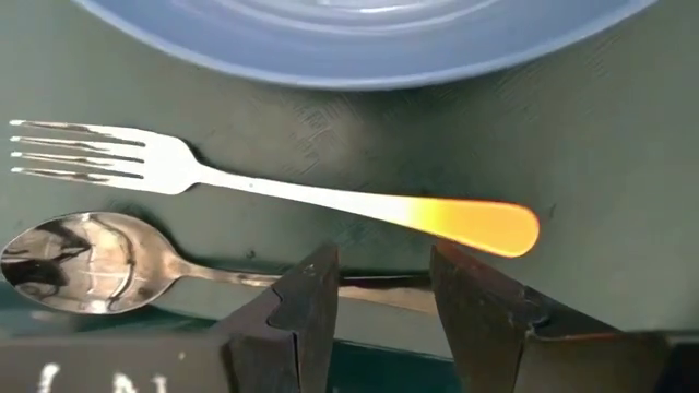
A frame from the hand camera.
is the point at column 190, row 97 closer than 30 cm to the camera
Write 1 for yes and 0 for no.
1
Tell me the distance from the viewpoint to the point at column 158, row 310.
About 15.2 cm from the camera.
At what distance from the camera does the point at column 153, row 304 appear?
About 15.0 cm.
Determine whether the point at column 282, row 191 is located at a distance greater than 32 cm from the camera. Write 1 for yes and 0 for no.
0
